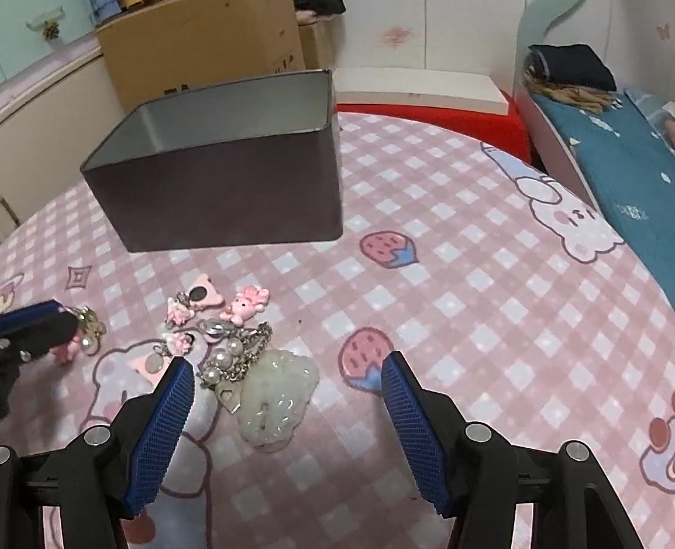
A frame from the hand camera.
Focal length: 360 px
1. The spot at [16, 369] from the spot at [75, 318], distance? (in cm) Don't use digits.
five centimetres
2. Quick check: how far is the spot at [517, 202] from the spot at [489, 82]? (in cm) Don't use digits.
one hundred twenty-seven centimetres
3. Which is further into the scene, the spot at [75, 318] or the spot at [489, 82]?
the spot at [489, 82]
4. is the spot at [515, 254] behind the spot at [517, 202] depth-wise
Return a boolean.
false
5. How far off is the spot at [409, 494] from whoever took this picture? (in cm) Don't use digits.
eleven centimetres
